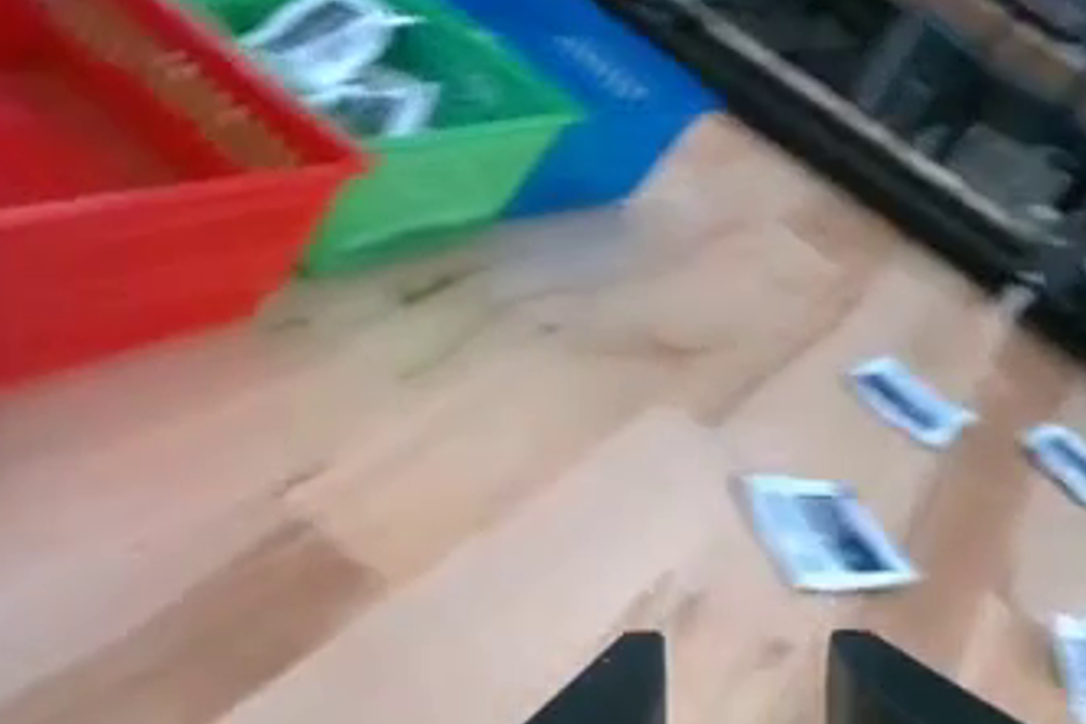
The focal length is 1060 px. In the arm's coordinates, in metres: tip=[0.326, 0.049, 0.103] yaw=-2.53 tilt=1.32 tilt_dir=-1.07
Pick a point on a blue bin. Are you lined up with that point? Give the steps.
Blue bin: at (644, 105)
Going straight down, the gripper lands: below the picture
Error right in the picture ≈ 0.000 m
Error up in the picture ≈ 0.345 m
Picture right, in the arm's axes = (cos(yaw), sin(yaw)) = (cos(-2.53), sin(-2.53)) = (-0.819, -0.574)
Picture up, in the arm's axes = (-sin(yaw), cos(yaw)) = (0.574, -0.819)
Move = error right × picture right + error up × picture up = 0.000 × (-0.819, -0.574) + 0.345 × (0.574, -0.819) = (0.198, -0.283) m
Target = tip + move = (0.326, 0.049) + (0.198, -0.283) = (0.524, -0.234) m
Distance to move = √(0.198² + (-0.283)²) = 0.345 m
Lined up (within 0.02 m)? 0.345 ≥ 0.02, so no
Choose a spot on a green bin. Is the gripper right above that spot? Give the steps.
Green bin: at (428, 197)
Going straight down, the gripper lands: below the picture
Error right in the picture ≈ -0.061 m
Error up in the picture ≈ 0.249 m
Picture right, in the arm's axes = (cos(yaw), sin(yaw)) = (cos(-2.53), sin(-2.53)) = (-0.819, -0.574)
Picture up, in the arm's axes = (-sin(yaw), cos(yaw)) = (0.574, -0.819)
Move = error right × picture right + error up × picture up = -0.061 × (-0.819, -0.574) + 0.249 × (0.574, -0.819) = (0.193, -0.169) m
Target = tip + move = (0.326, 0.049) + (0.193, -0.169) = (0.519, -0.120) m
Distance to move = √(0.193² + (-0.169)²) = 0.257 m
Lined up (within 0.02 m)? 0.257 ≥ 0.02, so no
